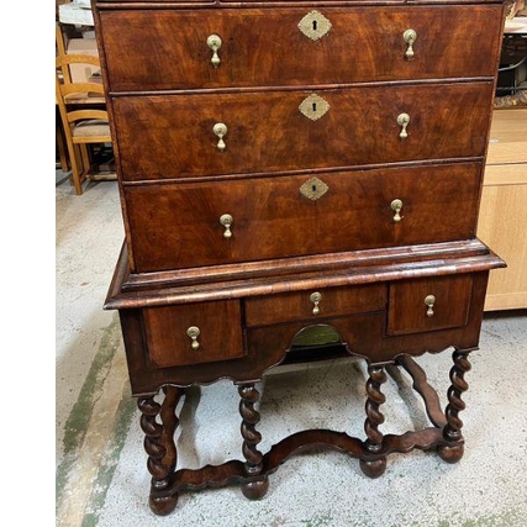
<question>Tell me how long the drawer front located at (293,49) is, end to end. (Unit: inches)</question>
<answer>36.1 inches</answer>
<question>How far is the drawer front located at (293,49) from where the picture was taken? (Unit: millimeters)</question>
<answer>1922 millimeters</answer>
